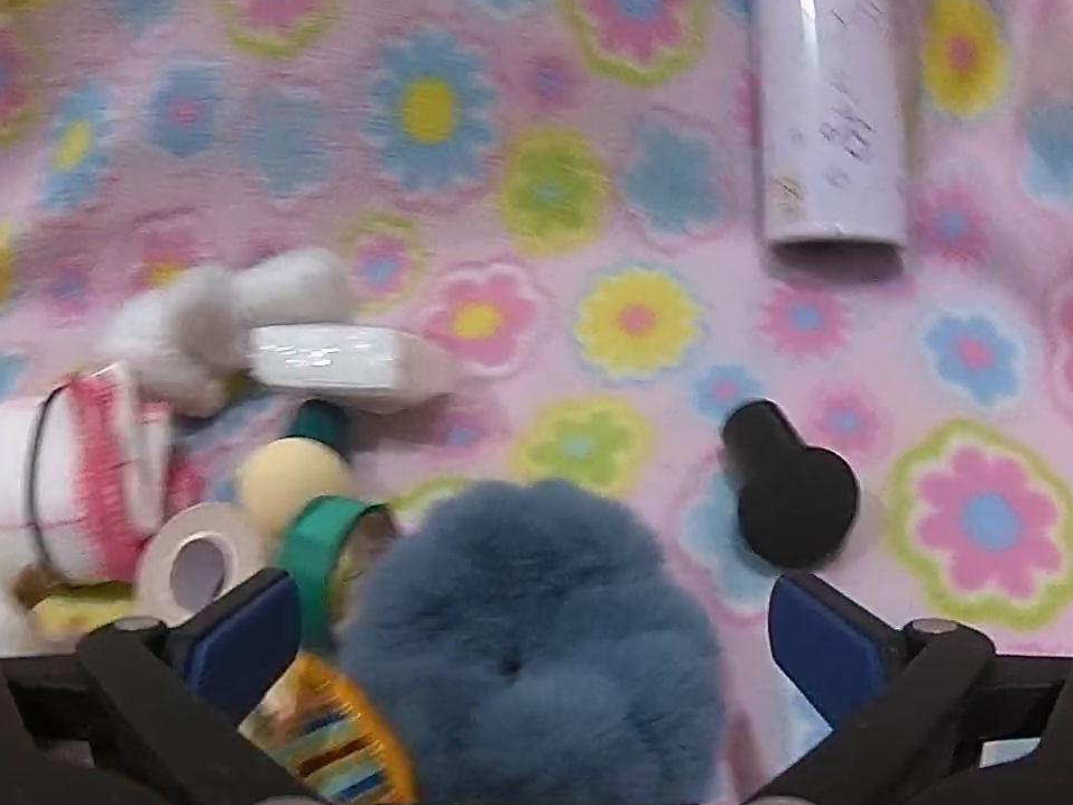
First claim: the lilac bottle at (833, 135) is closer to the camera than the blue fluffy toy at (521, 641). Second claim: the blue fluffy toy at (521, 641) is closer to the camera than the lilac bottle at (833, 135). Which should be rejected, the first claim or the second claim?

the first claim

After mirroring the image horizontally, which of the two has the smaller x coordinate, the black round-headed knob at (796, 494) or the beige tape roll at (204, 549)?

the black round-headed knob

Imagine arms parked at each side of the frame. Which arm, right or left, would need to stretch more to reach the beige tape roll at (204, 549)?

right

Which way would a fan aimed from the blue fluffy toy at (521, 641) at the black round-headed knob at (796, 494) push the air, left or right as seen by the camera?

right

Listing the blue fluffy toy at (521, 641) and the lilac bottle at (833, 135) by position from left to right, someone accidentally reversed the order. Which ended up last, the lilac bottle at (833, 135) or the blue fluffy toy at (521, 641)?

the blue fluffy toy

